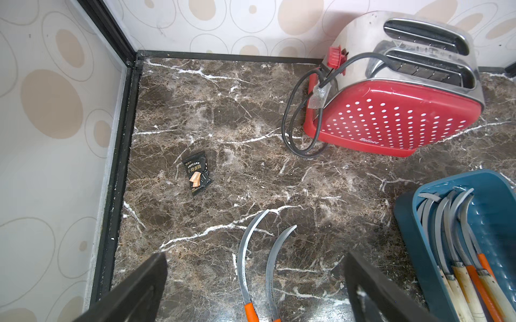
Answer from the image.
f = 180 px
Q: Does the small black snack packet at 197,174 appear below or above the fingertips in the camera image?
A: above
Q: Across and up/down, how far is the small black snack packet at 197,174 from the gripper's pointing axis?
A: left 4.9 inches, down 4.2 inches
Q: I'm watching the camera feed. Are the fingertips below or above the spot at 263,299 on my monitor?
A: above
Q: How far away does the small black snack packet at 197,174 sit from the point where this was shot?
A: around 14.9 inches
